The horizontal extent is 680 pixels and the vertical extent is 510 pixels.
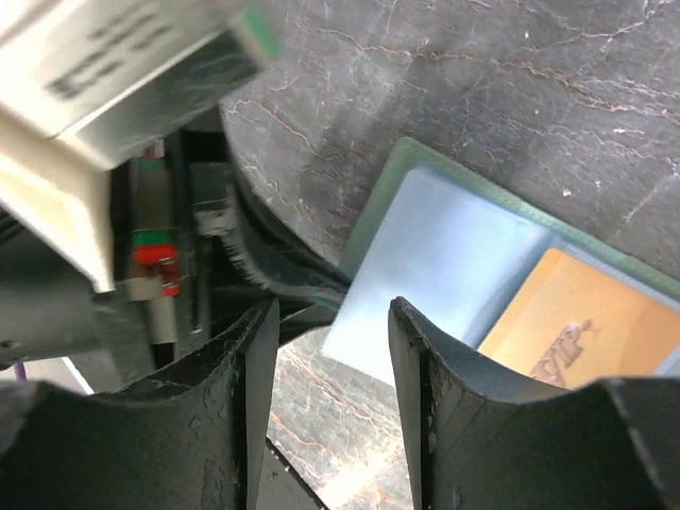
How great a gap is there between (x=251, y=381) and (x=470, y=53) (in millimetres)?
153

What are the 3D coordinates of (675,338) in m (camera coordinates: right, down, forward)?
(0.127, 0.031, 0.155)

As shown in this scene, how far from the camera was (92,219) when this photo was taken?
80 mm

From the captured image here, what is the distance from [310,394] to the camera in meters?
0.241

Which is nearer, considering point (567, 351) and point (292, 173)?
point (567, 351)

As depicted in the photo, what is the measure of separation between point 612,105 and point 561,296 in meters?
0.074

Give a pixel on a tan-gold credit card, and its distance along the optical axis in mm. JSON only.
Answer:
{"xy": [563, 318], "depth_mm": 167}

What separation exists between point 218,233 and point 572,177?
137 millimetres

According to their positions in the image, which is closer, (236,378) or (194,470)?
(194,470)

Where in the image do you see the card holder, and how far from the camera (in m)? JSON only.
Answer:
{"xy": [447, 245], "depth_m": 0.183}

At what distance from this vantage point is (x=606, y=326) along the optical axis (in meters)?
0.162

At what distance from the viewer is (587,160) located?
158 millimetres

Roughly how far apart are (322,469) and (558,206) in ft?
0.638

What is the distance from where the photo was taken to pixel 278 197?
0.226m

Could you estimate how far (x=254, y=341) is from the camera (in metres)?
0.103

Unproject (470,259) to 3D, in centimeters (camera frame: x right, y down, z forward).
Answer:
(5.7, 0.1, 18.0)

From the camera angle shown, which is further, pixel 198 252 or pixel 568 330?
pixel 568 330

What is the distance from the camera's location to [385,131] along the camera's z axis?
0.192 metres

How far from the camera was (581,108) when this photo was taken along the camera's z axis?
0.155 metres
